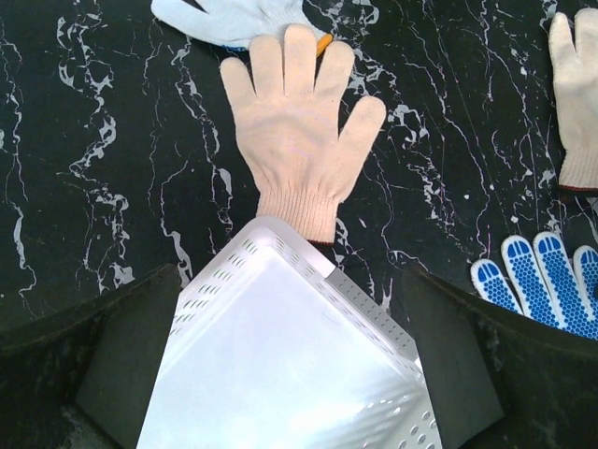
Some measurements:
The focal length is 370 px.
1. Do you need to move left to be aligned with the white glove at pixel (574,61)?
No.
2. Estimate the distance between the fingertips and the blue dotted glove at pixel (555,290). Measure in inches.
11.7 inches.
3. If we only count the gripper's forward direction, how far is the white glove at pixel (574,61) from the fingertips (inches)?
11.0 inches.
